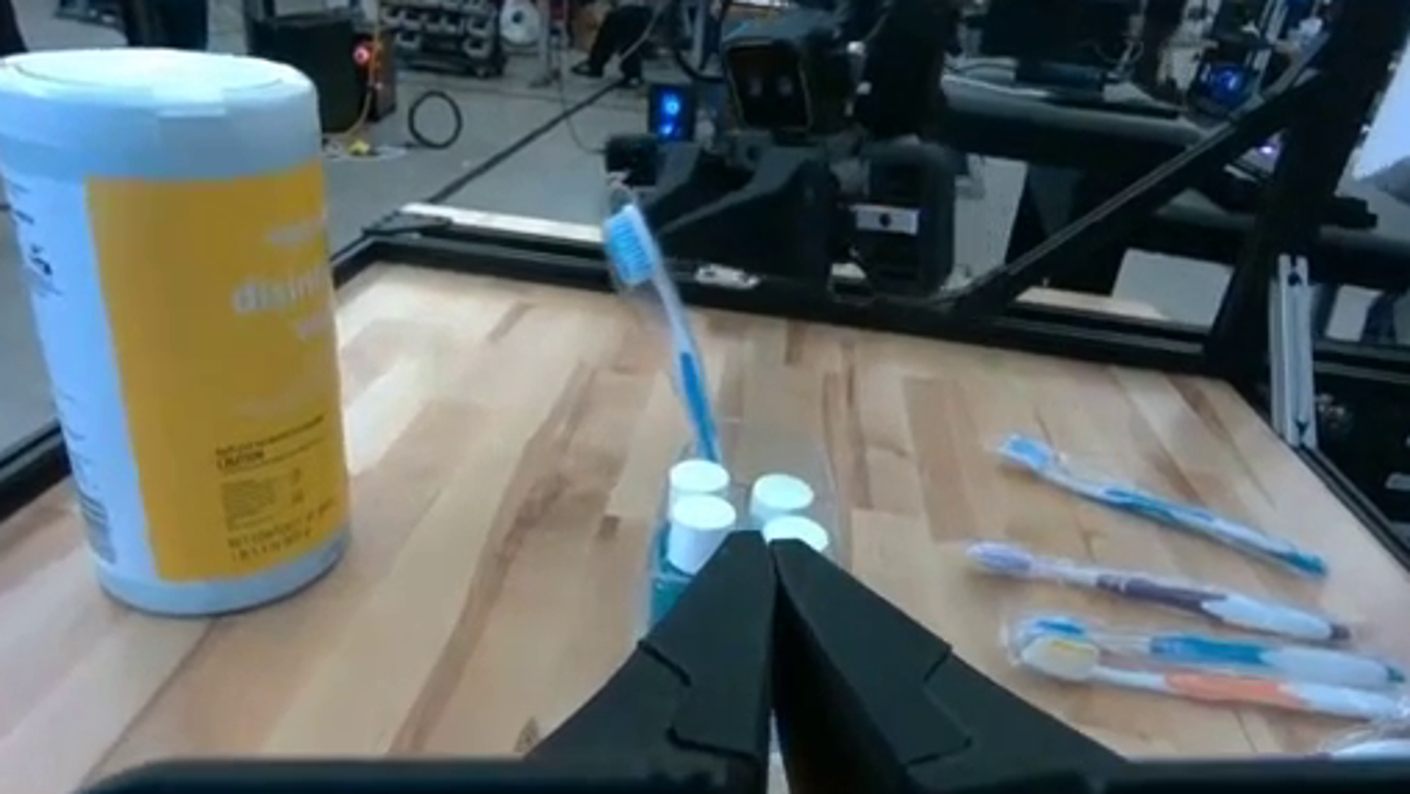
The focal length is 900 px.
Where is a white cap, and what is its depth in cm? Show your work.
Pixel: (706, 517)
Edge pixels: (667, 561), (717, 498)
Size in the image = √((717 − 667)² + (561 − 498)²) = 80 px
True size ≈ 2.9 cm
Depth = focal length × true size ÷ size in the image = 900 × 2.9 ÷ 80 = 32.6 cm
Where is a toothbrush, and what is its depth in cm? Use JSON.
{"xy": [1025, 451], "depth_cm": 58.5}
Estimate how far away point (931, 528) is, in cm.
50.4
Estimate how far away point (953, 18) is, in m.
0.44
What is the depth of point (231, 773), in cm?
3.5
